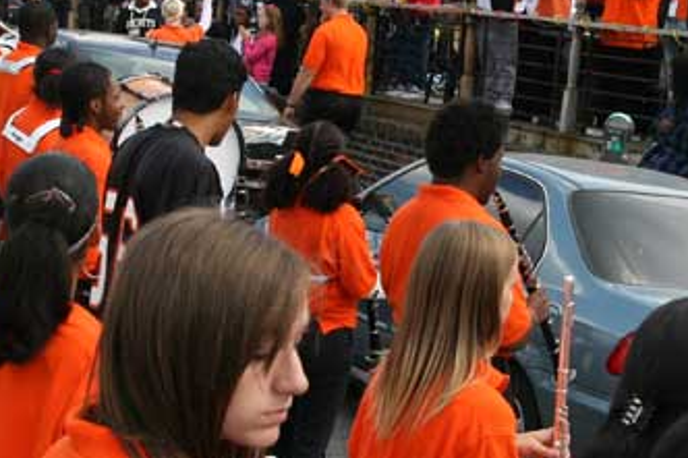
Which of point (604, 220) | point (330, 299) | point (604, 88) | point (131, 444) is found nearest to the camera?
point (131, 444)

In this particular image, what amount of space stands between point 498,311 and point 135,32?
1653cm

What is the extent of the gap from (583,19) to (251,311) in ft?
41.1

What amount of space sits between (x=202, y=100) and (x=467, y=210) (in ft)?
3.14

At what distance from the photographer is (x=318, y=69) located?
14.3 metres

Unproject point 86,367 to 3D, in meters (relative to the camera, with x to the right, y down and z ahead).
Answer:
(-0.53, 0.29, 3.71)

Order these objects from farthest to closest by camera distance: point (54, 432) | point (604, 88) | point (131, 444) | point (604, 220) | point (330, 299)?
point (604, 88)
point (604, 220)
point (330, 299)
point (54, 432)
point (131, 444)

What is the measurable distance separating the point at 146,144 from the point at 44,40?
3.85 m

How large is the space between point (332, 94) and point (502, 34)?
2.32 m

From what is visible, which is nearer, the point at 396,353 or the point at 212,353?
the point at 212,353

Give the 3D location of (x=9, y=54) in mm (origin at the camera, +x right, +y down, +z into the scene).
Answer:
(-1764, -922, 9544)

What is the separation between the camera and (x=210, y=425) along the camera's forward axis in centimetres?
231

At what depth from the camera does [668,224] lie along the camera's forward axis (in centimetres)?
841

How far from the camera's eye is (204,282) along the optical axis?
2.30 meters

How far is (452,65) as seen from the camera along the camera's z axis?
1690 cm

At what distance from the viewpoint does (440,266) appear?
3915 mm

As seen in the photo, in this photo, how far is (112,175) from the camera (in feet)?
19.8

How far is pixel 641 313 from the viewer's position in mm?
7689

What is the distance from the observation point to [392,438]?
3772 millimetres

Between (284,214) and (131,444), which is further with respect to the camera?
(284,214)

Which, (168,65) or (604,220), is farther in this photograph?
(168,65)

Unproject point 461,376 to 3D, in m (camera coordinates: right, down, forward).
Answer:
(0.25, 0.32, 3.77)

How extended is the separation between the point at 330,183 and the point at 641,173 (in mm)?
2851
